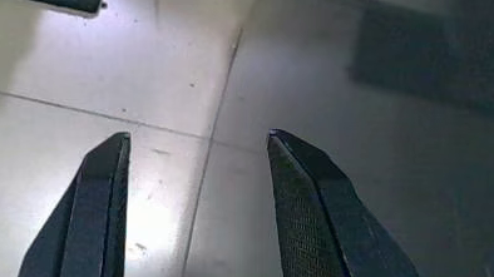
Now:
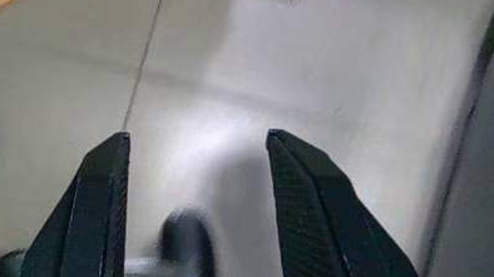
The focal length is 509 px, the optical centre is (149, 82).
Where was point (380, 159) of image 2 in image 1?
[161, 149]
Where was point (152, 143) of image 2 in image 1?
out of view
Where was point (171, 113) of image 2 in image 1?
out of view
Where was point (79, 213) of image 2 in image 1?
on the gripper
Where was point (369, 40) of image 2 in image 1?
[150, 52]
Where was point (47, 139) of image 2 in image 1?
out of view
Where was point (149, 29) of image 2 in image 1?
out of view
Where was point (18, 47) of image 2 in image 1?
out of view
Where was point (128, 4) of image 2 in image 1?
out of view
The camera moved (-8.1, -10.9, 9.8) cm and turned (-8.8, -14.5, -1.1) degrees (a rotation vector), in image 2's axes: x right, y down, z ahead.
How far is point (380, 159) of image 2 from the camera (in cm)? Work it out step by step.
Same point in image 1: (161, 149)
Lens distortion: small
Without the rotation = (161, 149) rotated by (8.8, 14.5, 1.1) degrees = (292, 73)
Shift in x = 292 − 380 = -88 px
Pixels from centre = 292 − 149 = 143 px
Depth = (focal length × move right − pixels from centre × move ahead) / shift = (509 × (-8.1) − 143 × 9.8) / (-88) = (-4122.9 − 1401.4) / (-88) = -5524.3 / (-88) = 62.8 cm
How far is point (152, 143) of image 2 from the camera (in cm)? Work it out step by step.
Same point in image 1: out of view, so can't triangulate
Estimated depth ≈ 66.5 cm
